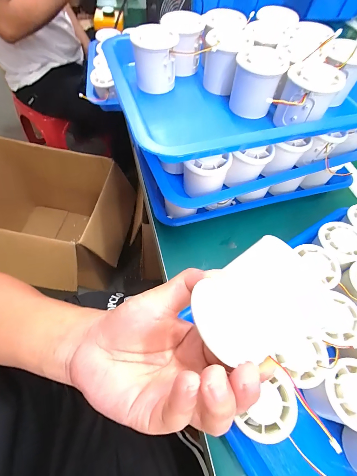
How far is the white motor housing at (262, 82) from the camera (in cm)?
29.4
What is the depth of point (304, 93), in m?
0.25
